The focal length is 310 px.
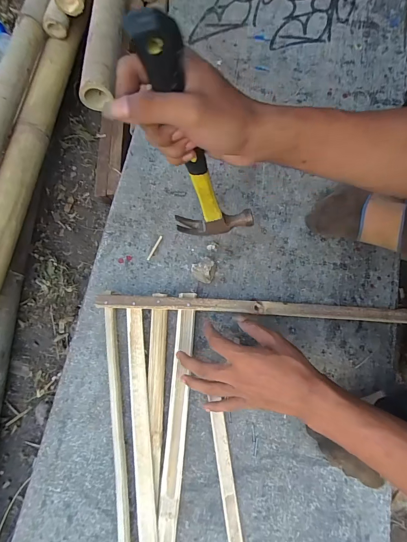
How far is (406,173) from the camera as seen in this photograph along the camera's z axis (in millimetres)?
270

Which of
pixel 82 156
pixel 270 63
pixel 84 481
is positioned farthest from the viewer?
pixel 82 156

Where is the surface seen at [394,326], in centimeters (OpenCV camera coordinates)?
(27.2, 8.0, 44.9)

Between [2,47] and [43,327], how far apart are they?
2.453 feet

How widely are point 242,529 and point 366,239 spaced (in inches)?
16.23

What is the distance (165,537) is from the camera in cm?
36.8

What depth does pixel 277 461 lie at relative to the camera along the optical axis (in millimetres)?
405

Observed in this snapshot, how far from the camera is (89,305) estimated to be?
17.98 inches

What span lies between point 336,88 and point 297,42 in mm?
116

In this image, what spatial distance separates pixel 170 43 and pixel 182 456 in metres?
0.424

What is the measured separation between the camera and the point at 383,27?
0.577 m

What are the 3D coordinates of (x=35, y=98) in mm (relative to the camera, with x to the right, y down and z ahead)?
(-371, -381, 695)

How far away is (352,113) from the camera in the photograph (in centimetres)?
26.4

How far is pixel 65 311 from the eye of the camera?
2.347 feet

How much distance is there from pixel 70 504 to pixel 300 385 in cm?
32.3

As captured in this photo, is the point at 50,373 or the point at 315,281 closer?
the point at 315,281

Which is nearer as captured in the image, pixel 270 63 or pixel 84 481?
pixel 84 481

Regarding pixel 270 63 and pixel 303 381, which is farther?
pixel 270 63

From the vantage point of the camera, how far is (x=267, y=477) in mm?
401

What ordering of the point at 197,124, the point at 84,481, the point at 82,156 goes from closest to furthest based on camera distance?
the point at 197,124
the point at 84,481
the point at 82,156

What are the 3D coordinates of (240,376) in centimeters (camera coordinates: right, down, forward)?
(4.1, 11.7, 34.8)

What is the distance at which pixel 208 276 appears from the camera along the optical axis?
450 millimetres

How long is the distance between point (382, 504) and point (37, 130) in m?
0.880
